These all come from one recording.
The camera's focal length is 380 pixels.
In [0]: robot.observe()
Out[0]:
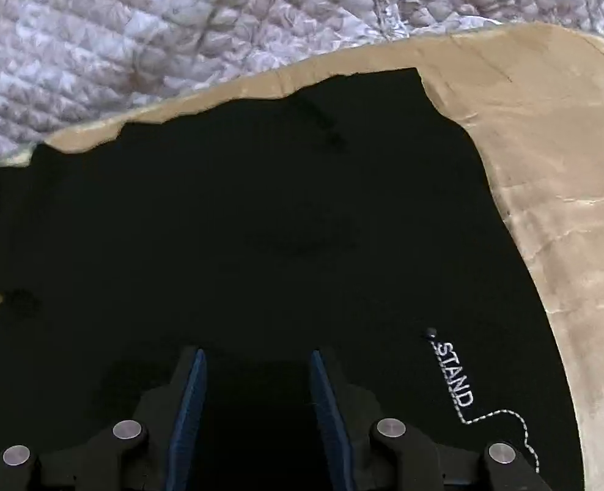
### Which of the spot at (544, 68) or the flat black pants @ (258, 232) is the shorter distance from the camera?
flat black pants @ (258, 232)

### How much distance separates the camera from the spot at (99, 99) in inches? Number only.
15.0

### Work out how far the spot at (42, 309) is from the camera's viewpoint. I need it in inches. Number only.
7.5

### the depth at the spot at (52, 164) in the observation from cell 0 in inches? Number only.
11.5

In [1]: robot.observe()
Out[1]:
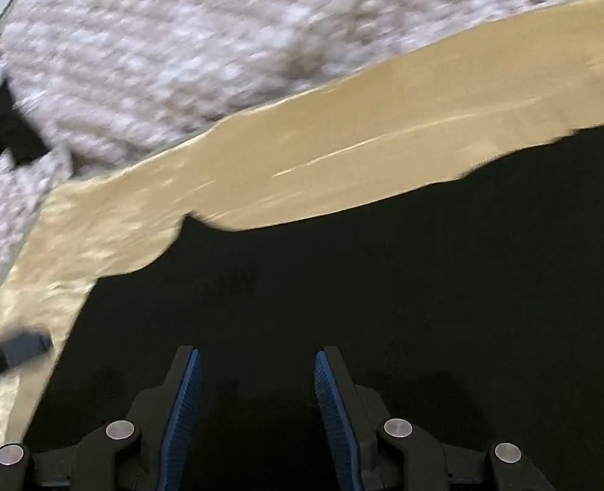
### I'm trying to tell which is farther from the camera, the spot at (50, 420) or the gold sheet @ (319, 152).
gold sheet @ (319, 152)

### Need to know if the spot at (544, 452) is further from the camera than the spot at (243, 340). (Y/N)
N

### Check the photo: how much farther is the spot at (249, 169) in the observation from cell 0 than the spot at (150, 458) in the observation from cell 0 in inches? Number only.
6.4

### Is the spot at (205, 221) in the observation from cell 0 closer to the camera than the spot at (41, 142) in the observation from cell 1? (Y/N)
Y

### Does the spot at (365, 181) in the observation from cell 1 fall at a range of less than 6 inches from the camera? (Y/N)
N

